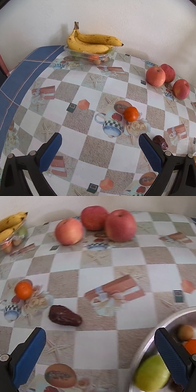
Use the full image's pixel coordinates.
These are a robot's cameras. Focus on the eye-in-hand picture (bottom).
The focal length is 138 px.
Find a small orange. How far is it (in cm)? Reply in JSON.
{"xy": [23, 290], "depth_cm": 23.9}
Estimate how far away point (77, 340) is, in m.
0.205
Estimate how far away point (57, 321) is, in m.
0.203
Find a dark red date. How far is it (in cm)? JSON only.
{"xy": [64, 316], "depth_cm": 20.3}
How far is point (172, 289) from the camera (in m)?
0.227
